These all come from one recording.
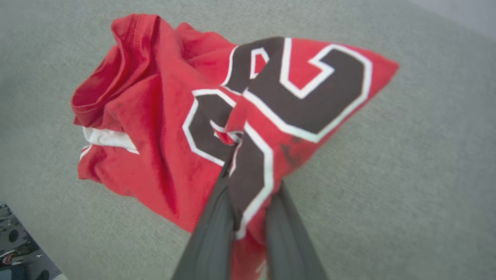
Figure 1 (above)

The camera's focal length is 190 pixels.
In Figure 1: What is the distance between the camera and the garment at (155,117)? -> approx. 5.1 inches
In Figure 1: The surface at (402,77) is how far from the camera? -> approx. 7.4 inches
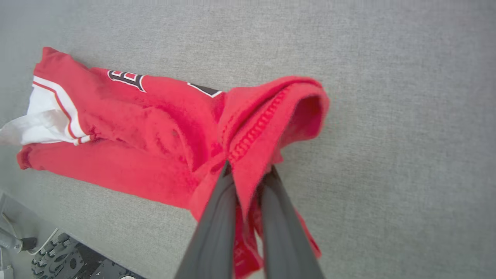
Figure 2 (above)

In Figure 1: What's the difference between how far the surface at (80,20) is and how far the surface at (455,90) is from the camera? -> approx. 2.0 inches
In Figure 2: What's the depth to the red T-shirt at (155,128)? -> approx. 7.4 inches
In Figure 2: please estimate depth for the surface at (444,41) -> approx. 6.2 inches
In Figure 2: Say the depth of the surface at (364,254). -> approx. 5.7 inches
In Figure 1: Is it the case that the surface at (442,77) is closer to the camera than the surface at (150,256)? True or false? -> false
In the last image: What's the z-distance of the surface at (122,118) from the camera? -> approx. 7.9 inches
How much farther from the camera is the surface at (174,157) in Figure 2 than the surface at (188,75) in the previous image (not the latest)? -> 3.2 inches
